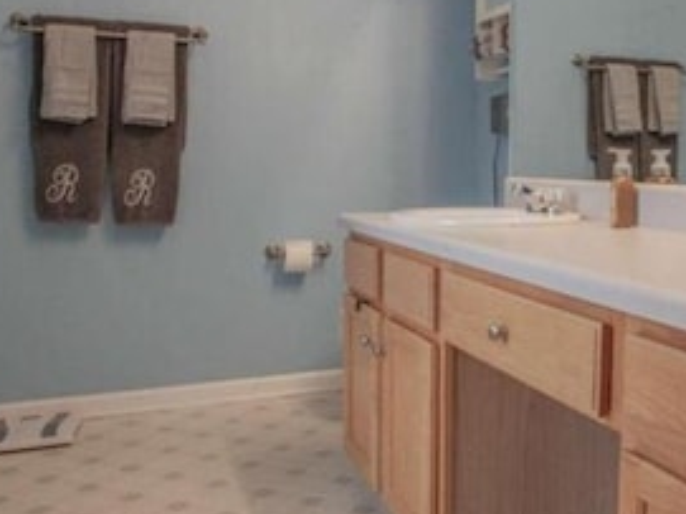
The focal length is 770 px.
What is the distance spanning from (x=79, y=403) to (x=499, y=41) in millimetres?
1942

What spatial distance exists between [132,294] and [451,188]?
4.16ft

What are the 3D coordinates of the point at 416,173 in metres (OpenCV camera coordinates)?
(0.32, -0.35, 3.22)

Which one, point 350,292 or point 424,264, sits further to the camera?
point 350,292

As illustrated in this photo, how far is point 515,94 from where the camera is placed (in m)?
2.25

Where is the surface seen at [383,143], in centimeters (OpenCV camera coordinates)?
(18, -47, 318)

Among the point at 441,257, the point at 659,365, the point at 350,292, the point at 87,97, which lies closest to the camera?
the point at 659,365

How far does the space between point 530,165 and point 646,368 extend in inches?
57.3

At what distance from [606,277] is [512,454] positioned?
0.72 metres

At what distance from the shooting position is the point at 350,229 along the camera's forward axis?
6.75 ft

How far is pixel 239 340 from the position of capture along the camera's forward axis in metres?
3.16

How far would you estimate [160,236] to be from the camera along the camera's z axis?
3050mm

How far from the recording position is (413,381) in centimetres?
163

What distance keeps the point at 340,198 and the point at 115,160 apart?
0.82 metres

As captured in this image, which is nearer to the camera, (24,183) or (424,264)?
(424,264)

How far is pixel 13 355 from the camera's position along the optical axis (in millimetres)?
3000

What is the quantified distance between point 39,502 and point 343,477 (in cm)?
78

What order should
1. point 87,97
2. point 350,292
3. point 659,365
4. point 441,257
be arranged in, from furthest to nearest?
point 87,97
point 350,292
point 441,257
point 659,365

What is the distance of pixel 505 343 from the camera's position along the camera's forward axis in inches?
47.7

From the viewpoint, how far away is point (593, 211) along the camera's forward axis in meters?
1.90

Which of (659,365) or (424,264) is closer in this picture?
(659,365)

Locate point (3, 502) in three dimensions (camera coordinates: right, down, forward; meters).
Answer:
(-0.85, 0.63, 2.36)

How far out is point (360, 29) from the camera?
3.10 m
